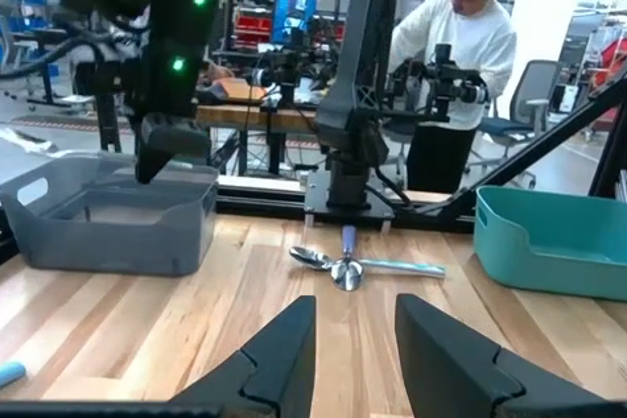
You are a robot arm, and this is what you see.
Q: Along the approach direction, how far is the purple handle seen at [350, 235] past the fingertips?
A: Approx. 0.430 metres.
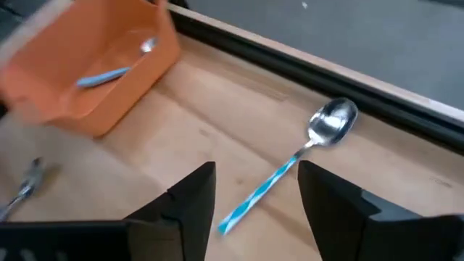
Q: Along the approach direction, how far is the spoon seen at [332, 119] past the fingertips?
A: Approx. 0.121 metres.
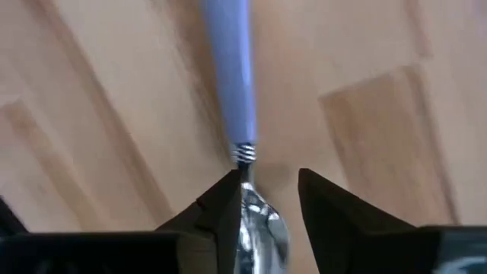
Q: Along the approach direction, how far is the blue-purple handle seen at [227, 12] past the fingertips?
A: Approx. 0.005 metres.
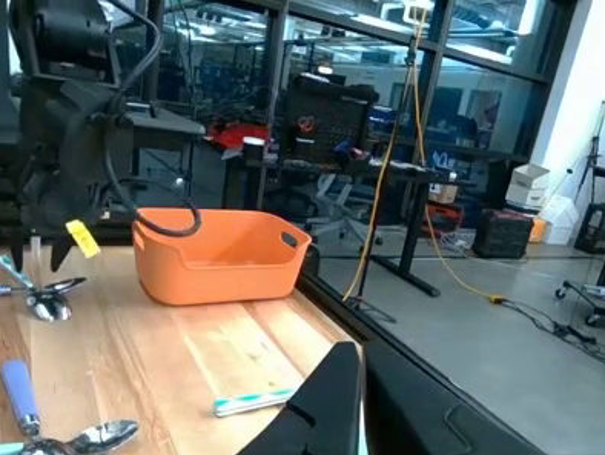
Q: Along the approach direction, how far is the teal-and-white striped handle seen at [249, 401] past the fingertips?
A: Approx. 0.246 metres.
